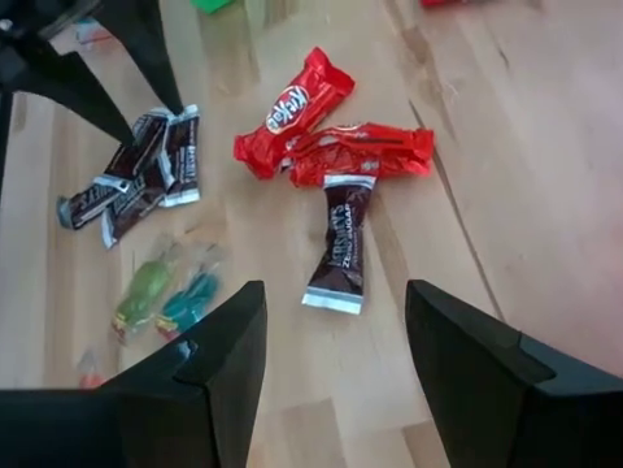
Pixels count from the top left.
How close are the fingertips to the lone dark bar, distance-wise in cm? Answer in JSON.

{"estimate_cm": 11.4}

